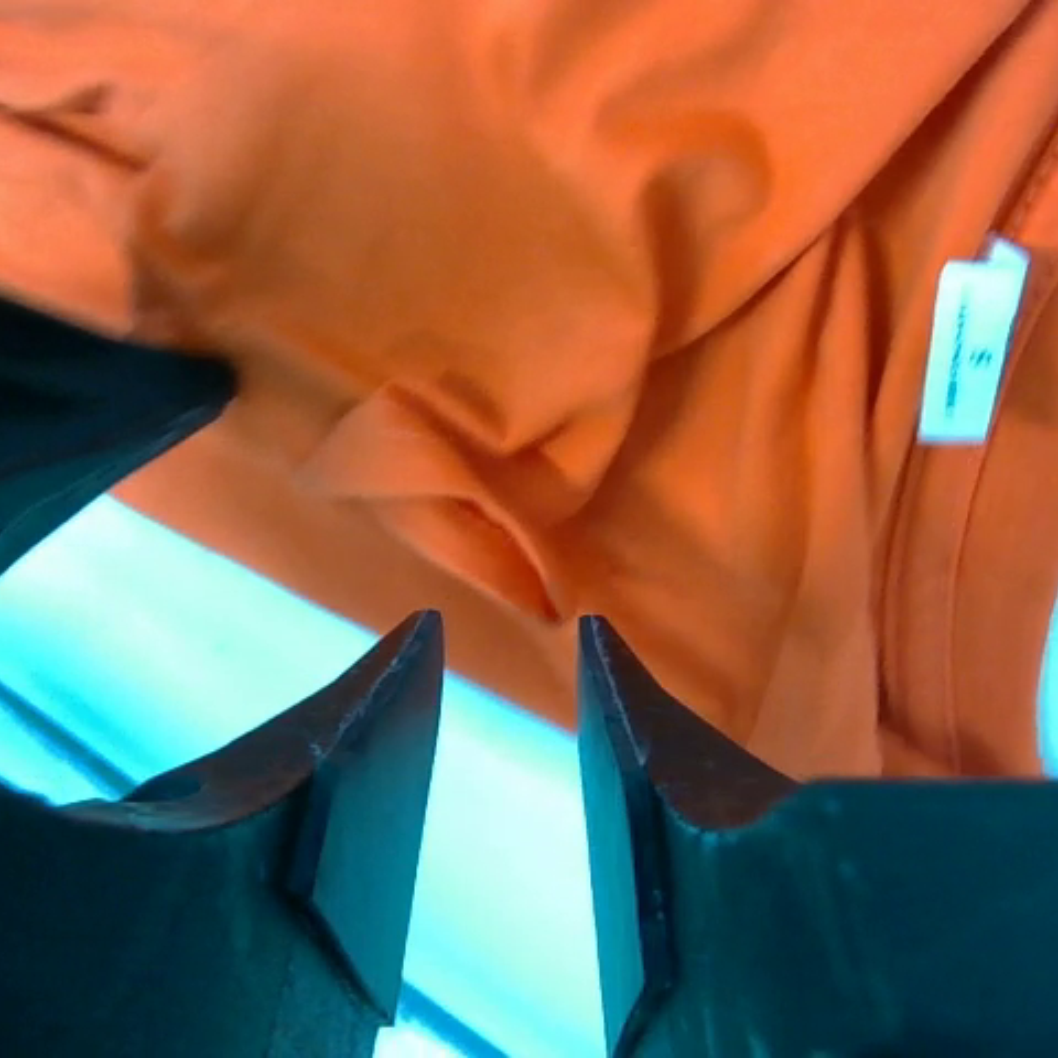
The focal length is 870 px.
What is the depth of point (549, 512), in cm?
18.8
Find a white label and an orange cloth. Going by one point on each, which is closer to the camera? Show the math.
White label: pixel (977, 292), depth ~ 12.1 cm
Orange cloth: pixel (560, 276), depth ~ 16.6 cm
Depths: 12.1 < 16.6
Answer: white label
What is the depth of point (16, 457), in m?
0.18
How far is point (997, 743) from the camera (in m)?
0.17
